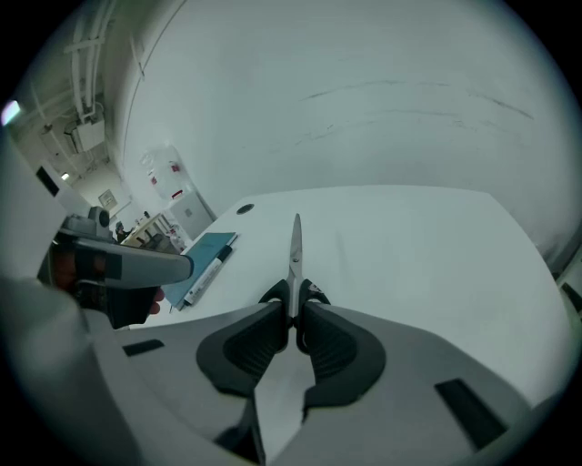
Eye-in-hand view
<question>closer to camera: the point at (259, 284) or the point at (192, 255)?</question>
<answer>point at (259, 284)</answer>
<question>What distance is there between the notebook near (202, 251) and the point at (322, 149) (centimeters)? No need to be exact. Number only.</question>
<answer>57</answer>
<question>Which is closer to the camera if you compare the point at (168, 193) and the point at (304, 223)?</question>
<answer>point at (304, 223)</answer>
